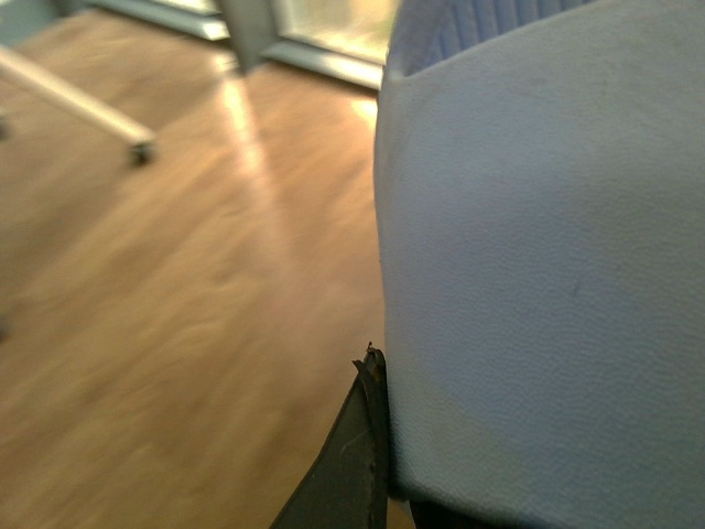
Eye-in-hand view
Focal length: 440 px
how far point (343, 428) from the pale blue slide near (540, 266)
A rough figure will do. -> 4 cm
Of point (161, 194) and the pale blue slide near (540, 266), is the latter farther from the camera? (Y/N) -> N
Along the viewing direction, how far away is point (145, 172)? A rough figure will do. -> 95 cm
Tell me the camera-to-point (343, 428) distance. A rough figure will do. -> 7 cm
